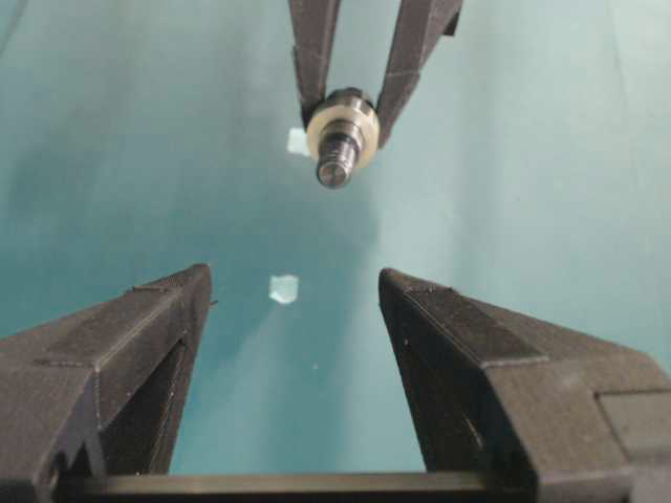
Q1. Estimate the camera's range to the surface at column 392, row 421. Answer in a sentence.
A1. Measured from the camera, the surface at column 392, row 421 is 211 mm away.

Q2. In this image, which is closer: the washer or the surface at column 101, row 38? Answer in a sentence.
A2. In the comparison between the washer and the surface at column 101, row 38, the closer to the camera is the washer.

Q3. Would you say the surface at column 650, row 450 sits under 100 mm away from the camera?
A3. yes

